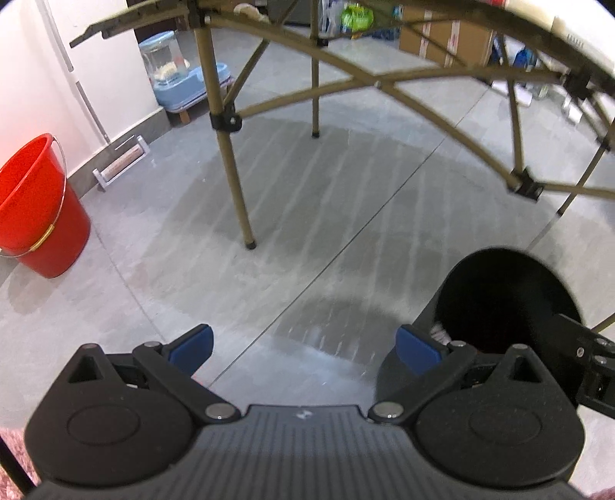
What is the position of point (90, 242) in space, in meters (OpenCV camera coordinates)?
(-0.602, -0.040, 0.634)

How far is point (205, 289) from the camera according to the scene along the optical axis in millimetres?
555

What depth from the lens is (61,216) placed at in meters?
0.512

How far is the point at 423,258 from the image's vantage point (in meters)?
0.578

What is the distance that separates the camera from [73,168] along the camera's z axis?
67.4 cm

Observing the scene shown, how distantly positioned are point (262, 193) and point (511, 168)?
81.1 cm

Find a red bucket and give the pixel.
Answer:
[39, 207]

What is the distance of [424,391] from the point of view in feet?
0.221

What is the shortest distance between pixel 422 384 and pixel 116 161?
1.003 meters

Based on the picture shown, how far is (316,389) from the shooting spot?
0.450 m

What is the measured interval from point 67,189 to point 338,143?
76.9 cm

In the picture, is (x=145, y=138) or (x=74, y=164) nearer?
(x=74, y=164)

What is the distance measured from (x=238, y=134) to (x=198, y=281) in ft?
1.700

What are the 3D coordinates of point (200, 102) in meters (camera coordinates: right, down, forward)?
(-0.434, -0.634, 0.995)

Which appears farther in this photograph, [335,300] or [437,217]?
[437,217]

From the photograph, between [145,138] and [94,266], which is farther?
[145,138]

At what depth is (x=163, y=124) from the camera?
0.859 metres

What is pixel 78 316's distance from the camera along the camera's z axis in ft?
1.706
